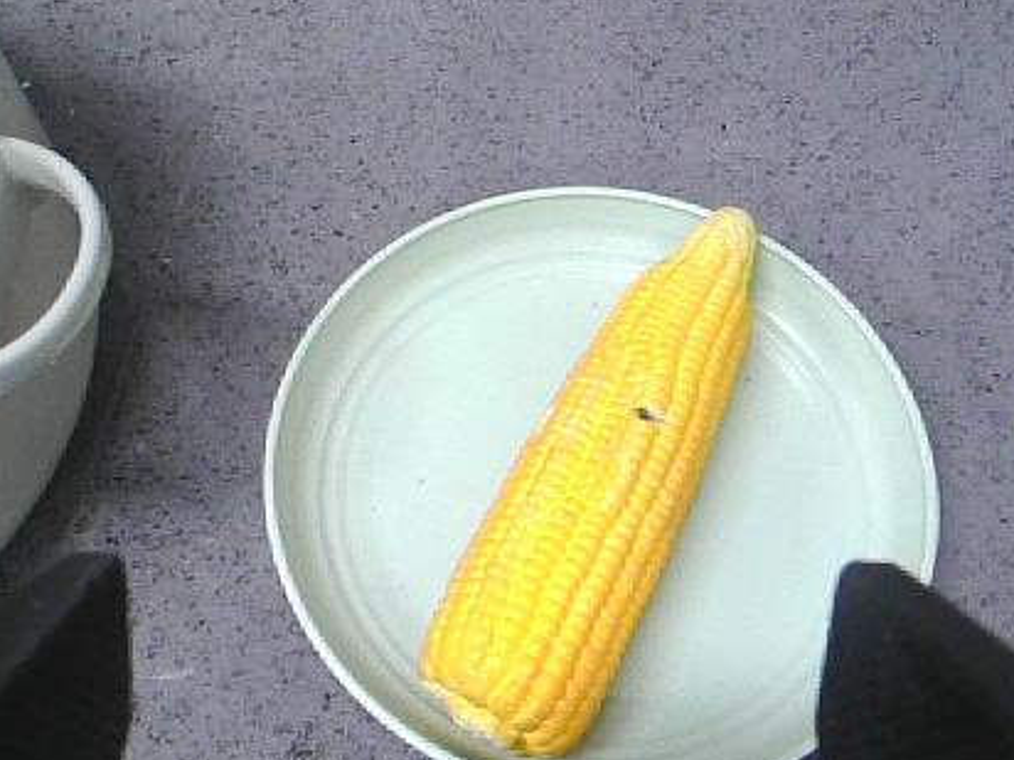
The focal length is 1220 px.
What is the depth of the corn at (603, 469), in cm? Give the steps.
Actual size: about 4.7 cm
Opposite edges: (531, 436), (687, 508)
Size in the image = sqrt((687 - 531)^2 + (508 - 436)^2) = 172 px
Depth = focal length * actual size / size in the image = 1220 * 4.7 / 172 = 33.3 cm
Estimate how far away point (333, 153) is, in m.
0.451
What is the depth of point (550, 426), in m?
0.345
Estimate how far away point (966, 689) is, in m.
0.092
